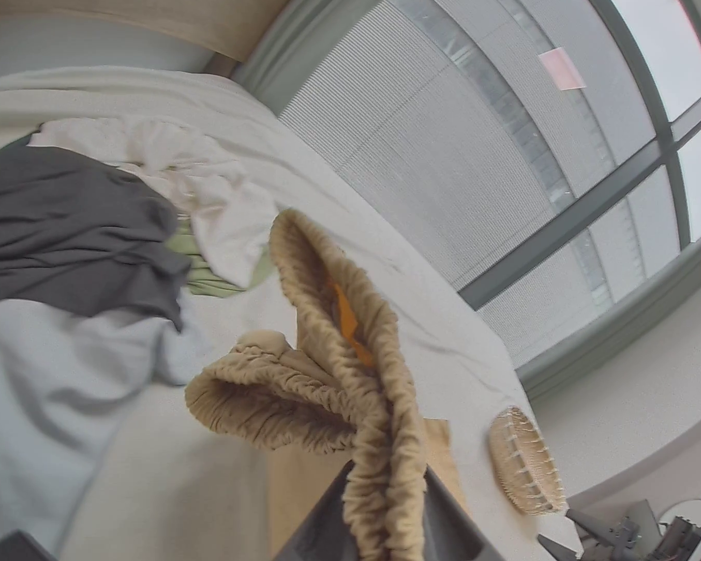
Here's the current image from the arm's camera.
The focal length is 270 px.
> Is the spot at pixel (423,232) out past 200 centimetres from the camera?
no
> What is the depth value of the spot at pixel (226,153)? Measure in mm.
350 millimetres
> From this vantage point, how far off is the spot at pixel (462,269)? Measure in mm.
1395 millimetres
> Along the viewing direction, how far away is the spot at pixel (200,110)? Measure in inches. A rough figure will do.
21 inches
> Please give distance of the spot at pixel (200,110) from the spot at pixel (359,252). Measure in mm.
509 millimetres
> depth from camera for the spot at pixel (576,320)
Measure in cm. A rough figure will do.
137 centimetres
